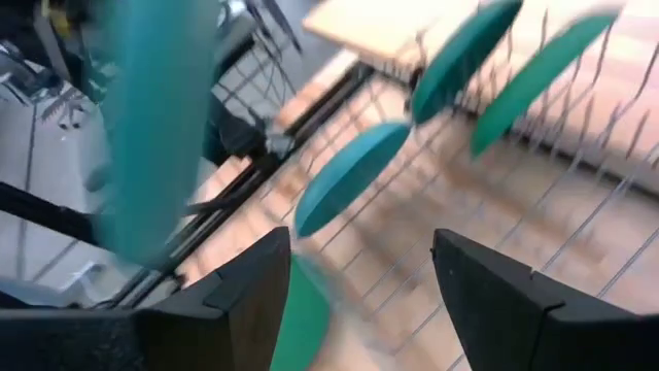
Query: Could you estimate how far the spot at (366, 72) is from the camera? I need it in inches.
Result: Around 35.3 in.
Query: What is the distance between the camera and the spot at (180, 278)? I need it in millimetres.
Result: Around 831 mm.
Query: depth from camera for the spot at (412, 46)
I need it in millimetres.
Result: Around 895 mm.
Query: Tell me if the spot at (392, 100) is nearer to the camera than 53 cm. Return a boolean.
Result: False
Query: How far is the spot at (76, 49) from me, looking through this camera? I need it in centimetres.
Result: Around 30.3 cm.
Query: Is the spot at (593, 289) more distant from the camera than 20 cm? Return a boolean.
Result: True
